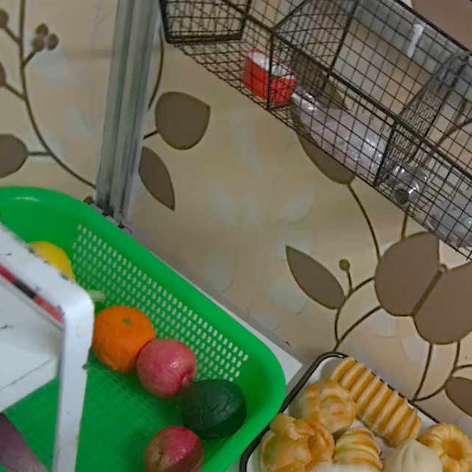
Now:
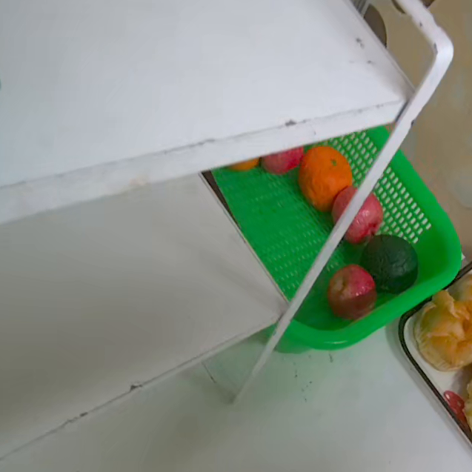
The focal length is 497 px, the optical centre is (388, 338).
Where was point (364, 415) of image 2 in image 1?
out of view
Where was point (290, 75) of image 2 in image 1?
out of view
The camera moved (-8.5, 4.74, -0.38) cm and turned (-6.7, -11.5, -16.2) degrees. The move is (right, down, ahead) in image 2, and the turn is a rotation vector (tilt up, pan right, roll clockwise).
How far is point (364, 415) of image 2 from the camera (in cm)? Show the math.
Same point in image 1: out of view, so can't triangulate
Estimated depth ≈ 52.5 cm
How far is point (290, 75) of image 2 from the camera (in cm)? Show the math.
Same point in image 1: out of view, so can't triangulate
Estimated depth ≈ 17.8 cm
